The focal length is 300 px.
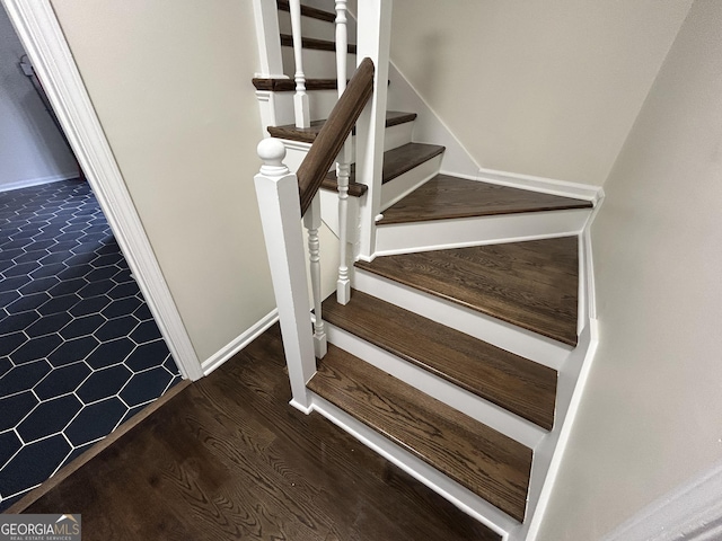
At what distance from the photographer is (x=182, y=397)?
1376mm

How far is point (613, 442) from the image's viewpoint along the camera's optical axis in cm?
53

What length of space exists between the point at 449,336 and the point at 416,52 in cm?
165

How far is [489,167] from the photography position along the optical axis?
1.79m

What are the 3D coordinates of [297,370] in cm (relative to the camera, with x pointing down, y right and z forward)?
(39, -25, 115)

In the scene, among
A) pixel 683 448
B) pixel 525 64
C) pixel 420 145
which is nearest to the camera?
pixel 683 448

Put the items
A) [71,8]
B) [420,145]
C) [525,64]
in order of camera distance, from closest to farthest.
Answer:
1. [71,8]
2. [525,64]
3. [420,145]

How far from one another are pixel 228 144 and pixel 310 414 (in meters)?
1.22

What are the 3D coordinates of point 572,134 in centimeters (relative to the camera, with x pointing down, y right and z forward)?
(-69, 108, 152)

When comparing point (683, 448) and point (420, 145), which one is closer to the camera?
point (683, 448)

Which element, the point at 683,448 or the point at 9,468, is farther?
the point at 9,468

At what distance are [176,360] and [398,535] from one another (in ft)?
3.80

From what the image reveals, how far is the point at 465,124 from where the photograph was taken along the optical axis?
175 centimetres

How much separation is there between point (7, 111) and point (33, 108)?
0.77ft

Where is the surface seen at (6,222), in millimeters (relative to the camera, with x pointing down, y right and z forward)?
(-475, -3513, 2949)

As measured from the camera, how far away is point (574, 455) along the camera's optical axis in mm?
678

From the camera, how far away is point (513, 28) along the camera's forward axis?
57.4 inches

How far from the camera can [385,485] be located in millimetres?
1082

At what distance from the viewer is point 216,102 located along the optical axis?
1194 millimetres

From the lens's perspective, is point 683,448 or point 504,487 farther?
point 504,487

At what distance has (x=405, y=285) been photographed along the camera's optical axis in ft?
4.01

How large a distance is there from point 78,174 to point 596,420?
6.02m

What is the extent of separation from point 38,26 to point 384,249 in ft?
4.02
